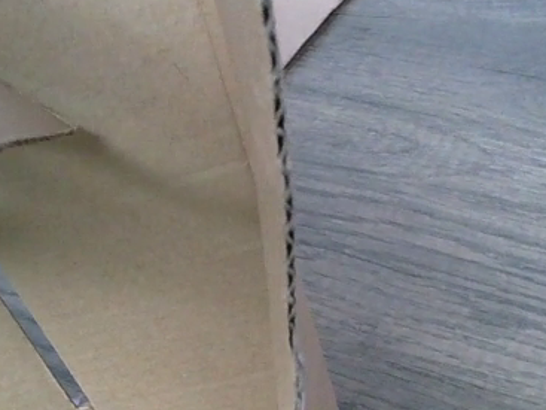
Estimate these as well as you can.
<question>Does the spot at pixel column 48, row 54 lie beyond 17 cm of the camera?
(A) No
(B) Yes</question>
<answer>A</answer>
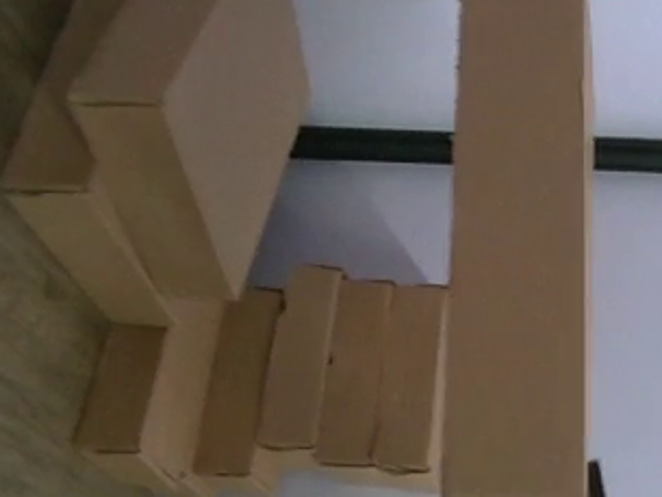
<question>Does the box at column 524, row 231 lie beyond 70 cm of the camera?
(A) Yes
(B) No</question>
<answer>B</answer>
